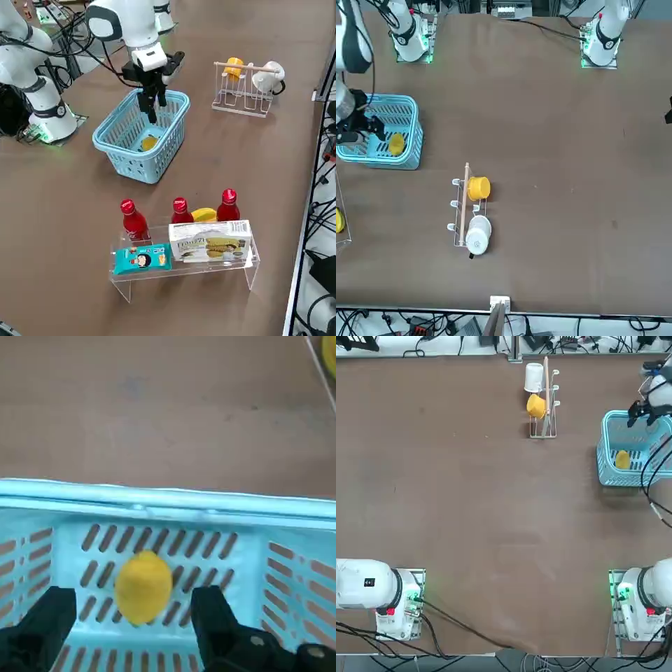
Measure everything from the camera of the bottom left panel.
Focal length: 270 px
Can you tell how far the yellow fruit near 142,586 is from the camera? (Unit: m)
0.293 m.
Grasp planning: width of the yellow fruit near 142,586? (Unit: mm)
75 mm.
